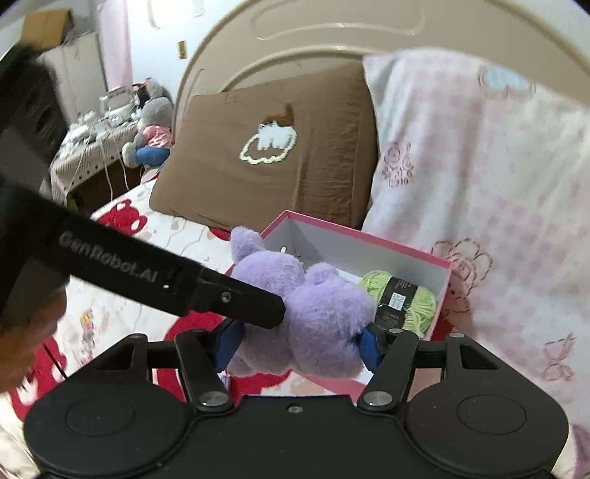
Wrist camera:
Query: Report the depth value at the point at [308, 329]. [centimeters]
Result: Depth: 11.1 centimeters.
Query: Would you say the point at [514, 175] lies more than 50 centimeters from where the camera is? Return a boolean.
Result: False
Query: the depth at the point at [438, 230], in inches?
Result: It's roughly 13.7 inches from the lens.
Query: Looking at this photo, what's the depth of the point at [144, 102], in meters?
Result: Maybe 1.150 meters.
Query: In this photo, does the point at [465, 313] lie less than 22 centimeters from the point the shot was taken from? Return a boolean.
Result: False
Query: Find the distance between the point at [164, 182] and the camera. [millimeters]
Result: Roughly 697 millimeters.
